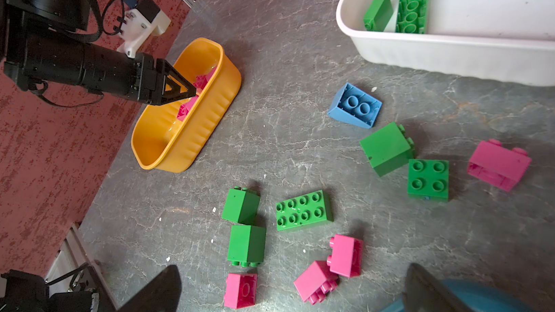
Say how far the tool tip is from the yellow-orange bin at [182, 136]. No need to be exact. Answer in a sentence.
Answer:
The separation between the fingertips and the yellow-orange bin at [182, 136] measures 14 inches.
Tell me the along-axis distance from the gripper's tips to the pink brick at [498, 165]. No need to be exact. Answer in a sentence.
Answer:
The axial distance from the jaws to the pink brick at [498, 165] is 3 inches.
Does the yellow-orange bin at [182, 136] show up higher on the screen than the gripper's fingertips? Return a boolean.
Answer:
True.
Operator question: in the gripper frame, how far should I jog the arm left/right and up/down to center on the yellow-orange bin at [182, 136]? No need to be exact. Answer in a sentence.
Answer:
To center the yellow-orange bin at [182, 136] on the tool axis, the gripper moves 7 inches to the left and 3 inches down.
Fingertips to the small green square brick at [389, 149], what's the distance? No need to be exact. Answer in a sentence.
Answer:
The gap between the jaw tips and the small green square brick at [389, 149] is about 7 inches.
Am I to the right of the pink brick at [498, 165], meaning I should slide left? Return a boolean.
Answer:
False
